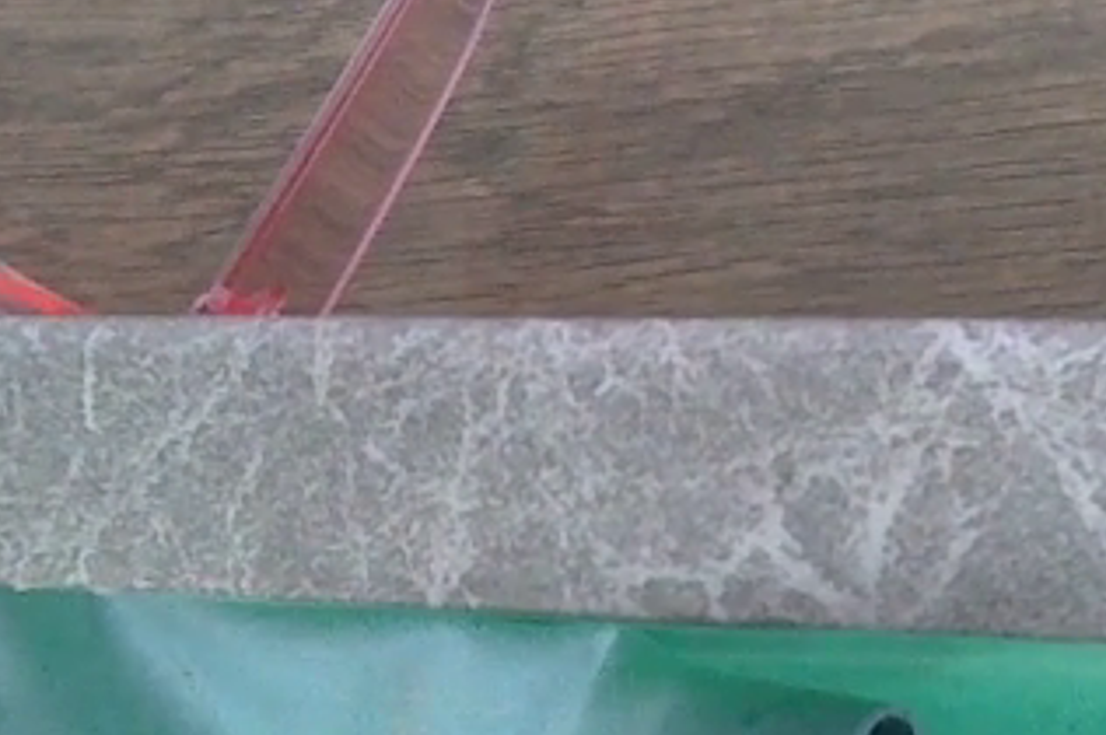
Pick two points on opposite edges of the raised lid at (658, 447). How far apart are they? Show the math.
Actual span ~ 1.6 cm
Edges: (654, 612), (662, 322)
Span in the image = sqrt((662 - 654)**2 + (612 - 322)**2) = 290 px
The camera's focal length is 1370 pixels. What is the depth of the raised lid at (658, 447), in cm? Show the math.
Depth = focal length * actual span / span in the image = 1370 * 1.6 / 290 = 7.6 cm
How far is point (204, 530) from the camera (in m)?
0.079
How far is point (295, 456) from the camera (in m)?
0.078
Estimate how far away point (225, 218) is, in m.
0.182
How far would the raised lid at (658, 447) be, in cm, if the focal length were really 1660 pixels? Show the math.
Depth = focal length * actual span / span in the image = 1660 * 1.6 / 290 = 9.2 cm
